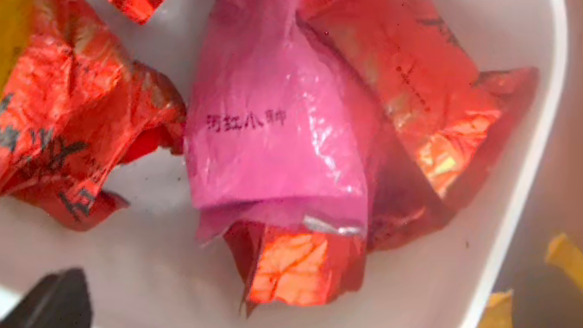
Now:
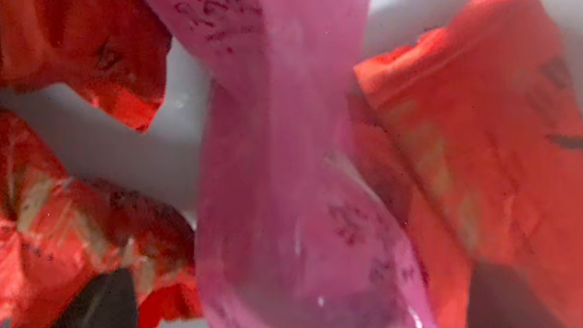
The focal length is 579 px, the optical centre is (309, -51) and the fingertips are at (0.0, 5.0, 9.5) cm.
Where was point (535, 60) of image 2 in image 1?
out of view
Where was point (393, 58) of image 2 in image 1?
out of view
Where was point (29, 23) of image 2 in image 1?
out of view
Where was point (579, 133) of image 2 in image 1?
[435, 17]
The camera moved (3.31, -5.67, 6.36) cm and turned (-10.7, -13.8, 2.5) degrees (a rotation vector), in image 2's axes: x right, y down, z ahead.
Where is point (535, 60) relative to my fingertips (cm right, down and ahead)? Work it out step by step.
In image 1: out of view, so can't triangulate
Depth: about 14.6 cm
Right of the camera: about 5.7 cm
Down from the camera: about 2.6 cm
Offset = (right, down, depth) - fingertips = (5.7, 2.6, 14.6) - (0.0, 5.0, 9.5) = (5.7, -2.4, 5.1) cm
Between the fingers? no
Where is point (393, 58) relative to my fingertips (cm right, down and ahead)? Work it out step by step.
In image 1: out of view, so can't triangulate
Depth: about 15.3 cm
Right of the camera: about 2.2 cm
Down from the camera: about 2.7 cm
Offset = (right, down, depth) - fingertips = (2.2, 2.7, 15.3) - (0.0, 5.0, 9.5) = (2.2, -2.3, 5.8) cm
Between the fingers? no
